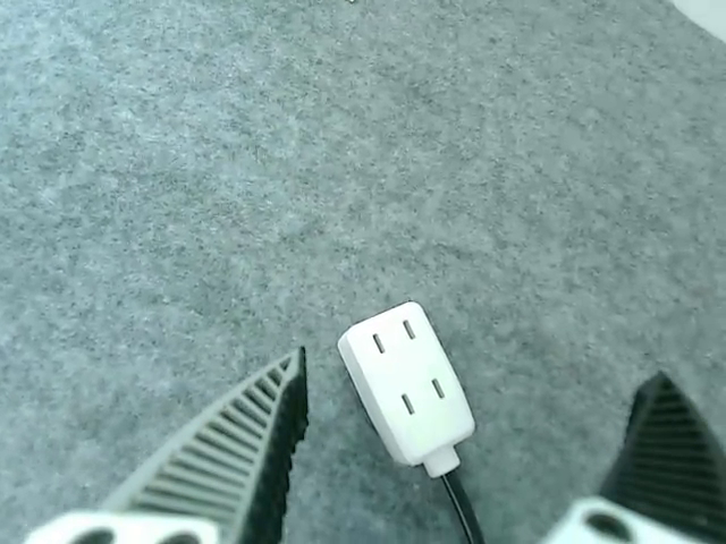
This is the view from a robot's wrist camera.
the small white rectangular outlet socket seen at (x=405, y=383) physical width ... 27 millimetres
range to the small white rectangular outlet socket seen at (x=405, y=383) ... 140 millimetres
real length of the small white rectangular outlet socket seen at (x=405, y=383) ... 48 millimetres
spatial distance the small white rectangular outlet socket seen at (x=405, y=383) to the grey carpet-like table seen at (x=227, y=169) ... 86 millimetres
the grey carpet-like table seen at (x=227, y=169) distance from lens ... 163 millimetres
